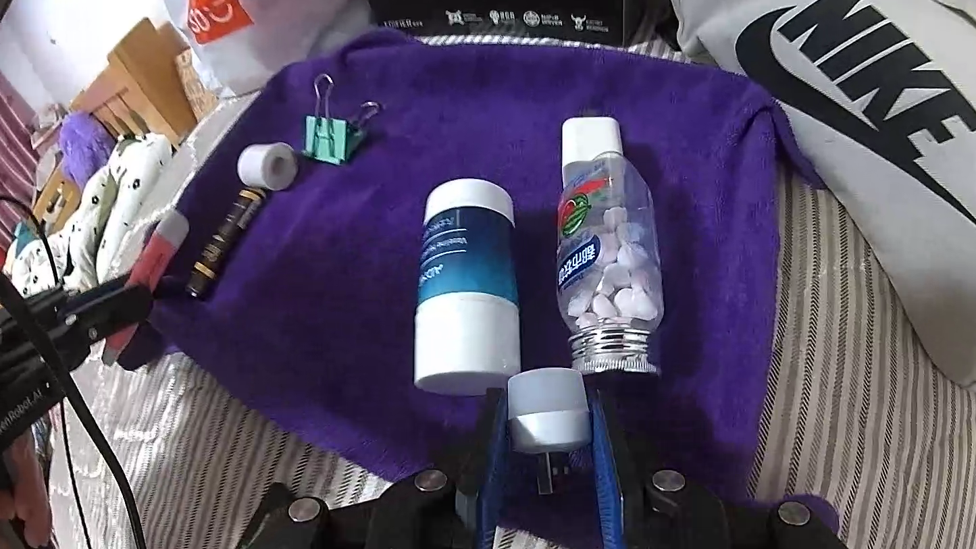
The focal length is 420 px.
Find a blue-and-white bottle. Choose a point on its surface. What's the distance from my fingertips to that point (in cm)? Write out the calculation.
Where the fingertips would meet: at (552, 411), depth ≈ 12.9 cm
Blue-and-white bottle: at (470, 283), depth ≈ 13.2 cm
Ahead = object depth - fingertip depth = 13.2 - 12.9 = 0.3 cm
Right of the fingertips ≈ -2.7 cm
Down from the fingertips ≈ -4.1 cm
Distance = sqrt(ahead^2 + right^2 + down^2) = sqrt(0.3^2 + (-2.7)^2 + (-4.1)^2) = 4.9 cm
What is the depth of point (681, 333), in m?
0.15
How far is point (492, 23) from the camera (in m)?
0.26
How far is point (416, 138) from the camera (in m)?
0.22
